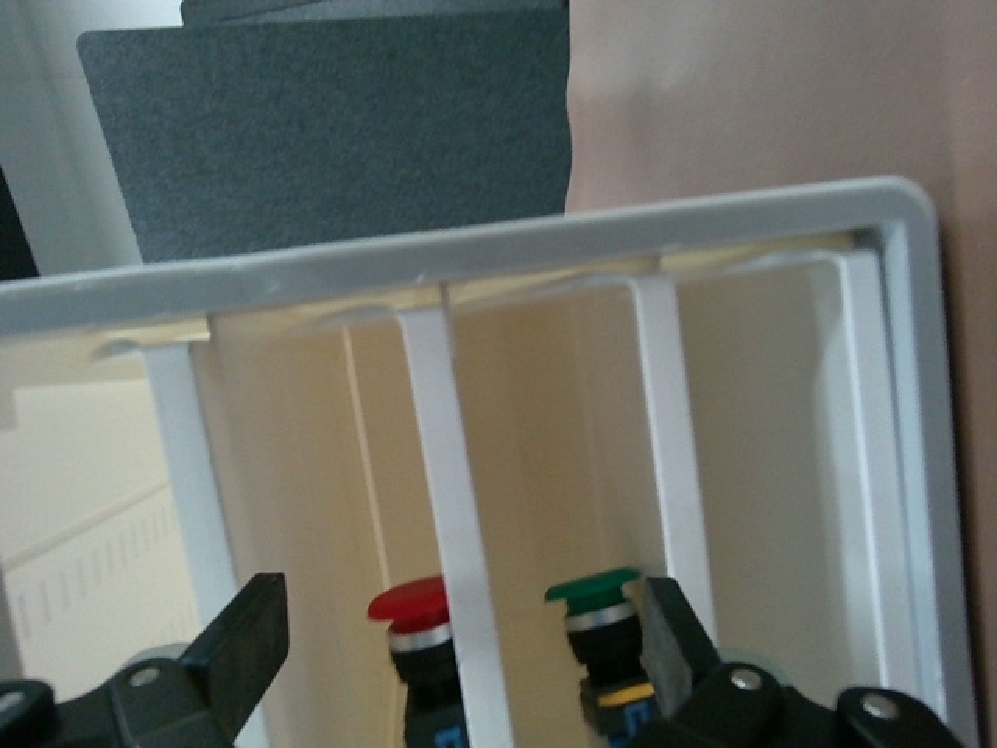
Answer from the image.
Slicing the image top to bottom at a point between the red-capped button at (415, 608) and the green-capped button at (600, 602), would the green-capped button at (600, 602) be in the left or right half? -> Right.
To slide the green-capped button at (600, 602) toward the red-capped button at (415, 608), which way should I push it, right or left, from the camera's view? -> Left.
